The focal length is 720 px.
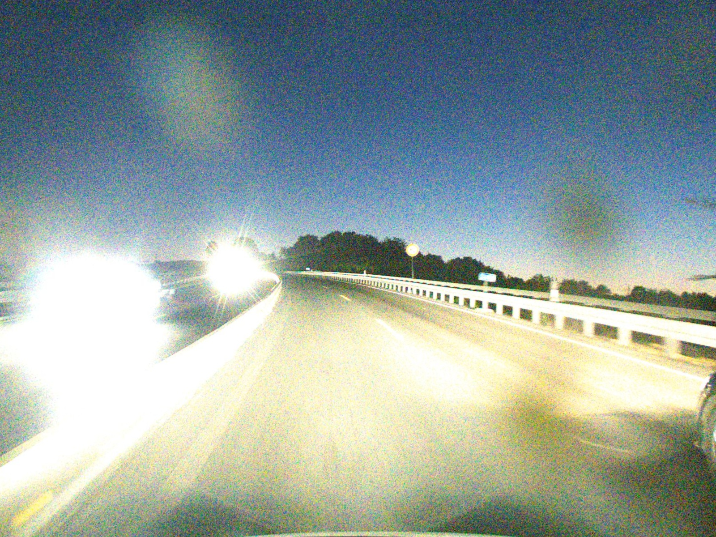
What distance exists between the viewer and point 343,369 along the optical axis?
10.7 metres

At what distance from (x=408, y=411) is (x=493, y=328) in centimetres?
1089

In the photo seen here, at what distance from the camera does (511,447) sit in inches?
246

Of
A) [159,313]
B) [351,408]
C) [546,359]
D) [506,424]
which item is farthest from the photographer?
[159,313]

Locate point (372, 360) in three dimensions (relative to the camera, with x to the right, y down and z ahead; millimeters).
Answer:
(233, 1435, 11929)

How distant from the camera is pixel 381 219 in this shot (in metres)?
45.3

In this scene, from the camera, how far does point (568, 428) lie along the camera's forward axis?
695 centimetres

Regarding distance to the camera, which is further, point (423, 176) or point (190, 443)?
point (423, 176)

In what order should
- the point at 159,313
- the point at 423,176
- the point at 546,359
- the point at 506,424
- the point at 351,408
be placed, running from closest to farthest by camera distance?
the point at 506,424
the point at 351,408
the point at 546,359
the point at 159,313
the point at 423,176

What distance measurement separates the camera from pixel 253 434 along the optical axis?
6579 mm

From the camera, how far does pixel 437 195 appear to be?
45.0 m

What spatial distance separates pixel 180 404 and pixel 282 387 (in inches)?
65.1

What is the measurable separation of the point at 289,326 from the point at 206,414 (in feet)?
35.9

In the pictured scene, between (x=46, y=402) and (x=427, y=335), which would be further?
(x=427, y=335)

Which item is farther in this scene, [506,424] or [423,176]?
[423,176]

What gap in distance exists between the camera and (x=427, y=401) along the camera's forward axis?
827 centimetres

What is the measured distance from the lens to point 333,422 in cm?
707

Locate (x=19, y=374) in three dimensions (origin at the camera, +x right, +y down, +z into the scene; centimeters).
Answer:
(-471, 140, 999)

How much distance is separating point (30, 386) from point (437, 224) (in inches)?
1473

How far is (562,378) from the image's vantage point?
10.2 meters

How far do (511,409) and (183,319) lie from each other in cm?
1397

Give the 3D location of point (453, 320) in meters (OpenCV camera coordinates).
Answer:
(2.76, 1.42, 20.80)

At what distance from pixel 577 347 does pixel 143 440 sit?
10.2 meters
